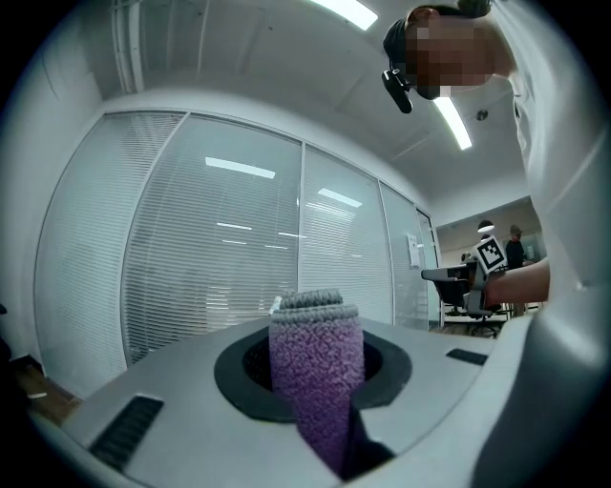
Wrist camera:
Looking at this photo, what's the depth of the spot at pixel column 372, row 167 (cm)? 176 cm
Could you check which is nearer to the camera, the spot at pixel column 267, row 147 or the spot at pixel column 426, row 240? The spot at pixel column 267, row 147
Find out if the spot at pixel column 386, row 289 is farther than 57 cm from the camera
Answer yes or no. Yes
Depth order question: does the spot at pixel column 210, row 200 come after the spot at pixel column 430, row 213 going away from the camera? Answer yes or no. No
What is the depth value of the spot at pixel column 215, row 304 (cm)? 68 cm
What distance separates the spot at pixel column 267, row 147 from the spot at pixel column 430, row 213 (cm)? 337 cm
